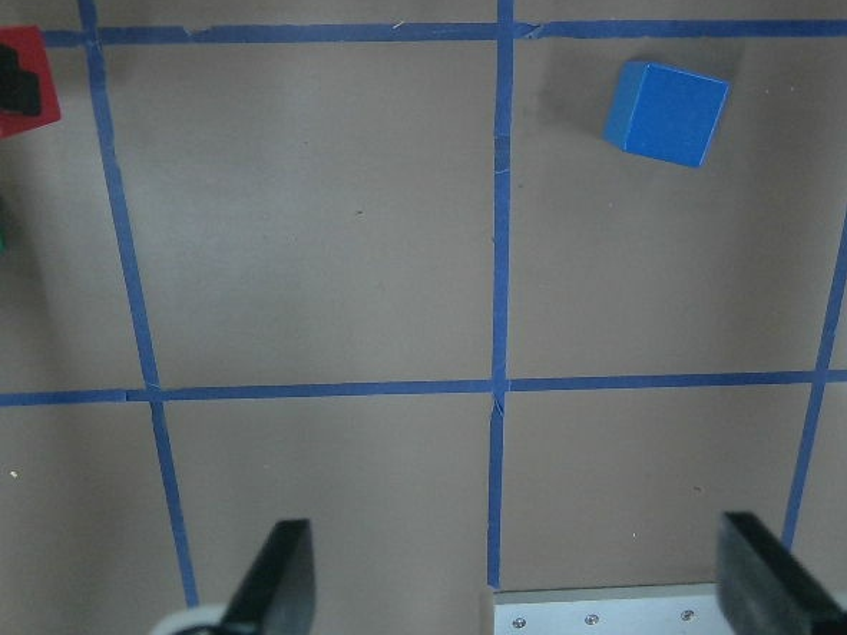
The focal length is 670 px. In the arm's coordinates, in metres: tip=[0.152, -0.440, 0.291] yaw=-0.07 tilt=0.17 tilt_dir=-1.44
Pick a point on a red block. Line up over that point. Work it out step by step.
Red block: pixel (23, 39)
Where the gripper would land: (462, 253)
Offset right in the image ≈ -0.226 m
Offset up in the image ≈ 0.136 m
Image right, in the arm's axes = (cos(yaw), sin(yaw)) = (cos(-0.07), sin(-0.07)) = (0.998, -0.070)
Image up, in the arm's axes = (-sin(yaw), cos(yaw)) = (0.070, 0.998)
Move = offset right * image right + offset up * image up = -0.226 * (0.998, -0.070) + 0.136 * (0.070, 0.998) = (-0.216, 0.152) m
Target = tip + move = (0.152, -0.440) + (-0.216, 0.152) = (-0.064, -0.288) m
Length of the move = sqrt((-0.216)^2 + 0.152^2) = 0.264 m
Lined up before the move (within 0.02 m)? 0.264 >= 0.02, so no
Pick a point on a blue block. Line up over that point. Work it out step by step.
Blue block: pixel (667, 108)
Where the gripper would land: (462, 253)
Offset right in the image ≈ 0.114 m
Offset up in the image ≈ 0.092 m
Image right, in the arm's axes = (cos(yaw), sin(yaw)) = (cos(-0.07), sin(-0.07)) = (0.998, -0.070)
Image up, in the arm's axes = (-sin(yaw), cos(yaw)) = (0.070, 0.998)
Move = offset right * image right + offset up * image up = 0.114 * (0.998, -0.070) + 0.092 * (0.070, 0.998) = (0.120, 0.084) m
Target = tip + move = (0.152, -0.440) + (0.120, 0.084) = (0.272, -0.356) m
Length of the move = sqrt(0.120^2 + 0.084^2) = 0.146 m
Lined up before the move (within 0.02 m)? 0.146 >= 0.02, so no
